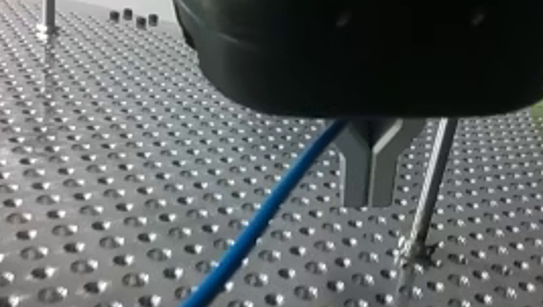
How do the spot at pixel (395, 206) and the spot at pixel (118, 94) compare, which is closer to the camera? The spot at pixel (395, 206)
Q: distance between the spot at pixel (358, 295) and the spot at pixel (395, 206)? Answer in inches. Approx. 3.7 in
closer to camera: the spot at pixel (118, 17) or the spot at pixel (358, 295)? The spot at pixel (358, 295)
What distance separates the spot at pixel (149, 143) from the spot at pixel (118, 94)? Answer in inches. Approx. 3.5 in
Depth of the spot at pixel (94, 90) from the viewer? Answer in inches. Approx. 17.0 in
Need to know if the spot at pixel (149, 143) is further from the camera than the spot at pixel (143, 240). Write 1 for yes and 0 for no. 1
